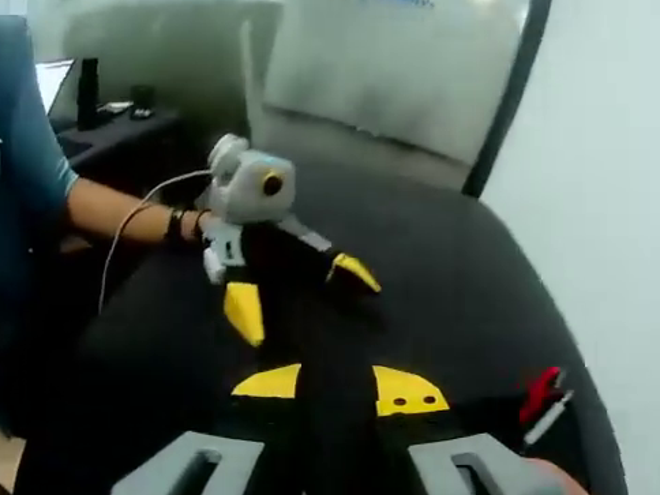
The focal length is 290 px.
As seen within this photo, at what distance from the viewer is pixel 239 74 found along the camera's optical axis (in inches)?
30.35

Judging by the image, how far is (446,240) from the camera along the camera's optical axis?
0.542 m

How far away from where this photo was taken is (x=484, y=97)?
2.396 feet

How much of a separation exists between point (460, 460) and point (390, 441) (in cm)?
1.9

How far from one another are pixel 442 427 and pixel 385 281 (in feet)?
1.087

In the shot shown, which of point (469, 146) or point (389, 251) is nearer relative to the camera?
point (389, 251)

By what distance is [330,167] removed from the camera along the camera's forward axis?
0.704 metres

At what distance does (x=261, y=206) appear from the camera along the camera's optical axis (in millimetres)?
275

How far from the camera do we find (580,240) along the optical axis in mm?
417

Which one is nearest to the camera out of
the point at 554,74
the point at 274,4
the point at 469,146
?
the point at 554,74

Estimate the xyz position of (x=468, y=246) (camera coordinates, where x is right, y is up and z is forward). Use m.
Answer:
(0.284, 0.001, 0.548)

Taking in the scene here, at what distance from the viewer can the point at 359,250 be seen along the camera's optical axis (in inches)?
17.24

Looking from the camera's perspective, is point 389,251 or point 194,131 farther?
point 194,131

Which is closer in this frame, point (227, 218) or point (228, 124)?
point (227, 218)

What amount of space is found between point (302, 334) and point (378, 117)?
746 mm

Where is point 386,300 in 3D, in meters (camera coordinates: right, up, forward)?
(0.072, -0.068, 0.362)

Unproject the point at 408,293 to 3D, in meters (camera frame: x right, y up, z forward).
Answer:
(0.106, -0.064, 0.382)

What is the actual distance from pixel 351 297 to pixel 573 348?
41.9 cm

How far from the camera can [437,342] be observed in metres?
0.320

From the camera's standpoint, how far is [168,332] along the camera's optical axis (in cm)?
24.4

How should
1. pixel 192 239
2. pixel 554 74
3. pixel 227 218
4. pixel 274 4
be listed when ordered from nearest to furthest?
pixel 227 218 → pixel 192 239 → pixel 554 74 → pixel 274 4

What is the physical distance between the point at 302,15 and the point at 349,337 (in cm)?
85.8

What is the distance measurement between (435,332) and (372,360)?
102mm
